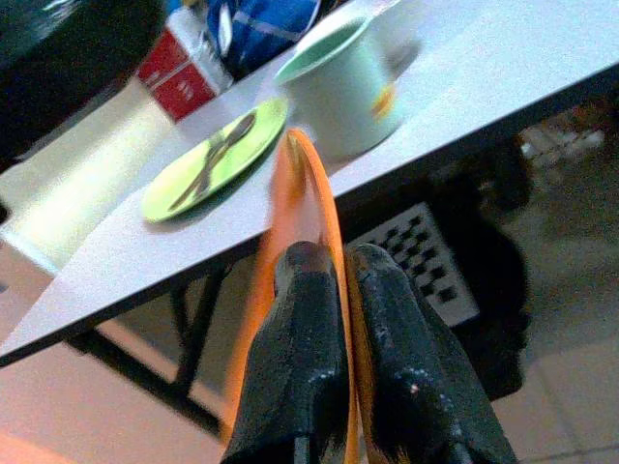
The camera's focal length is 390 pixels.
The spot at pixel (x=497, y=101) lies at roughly 9.1 in from the camera.
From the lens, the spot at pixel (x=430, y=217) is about 35.3 in away.
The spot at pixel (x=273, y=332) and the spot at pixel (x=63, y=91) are 2.8 in apart.
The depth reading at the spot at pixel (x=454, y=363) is 2.4 in.
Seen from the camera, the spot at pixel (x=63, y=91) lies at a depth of 3.4 in.
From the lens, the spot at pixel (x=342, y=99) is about 10.6 in away.
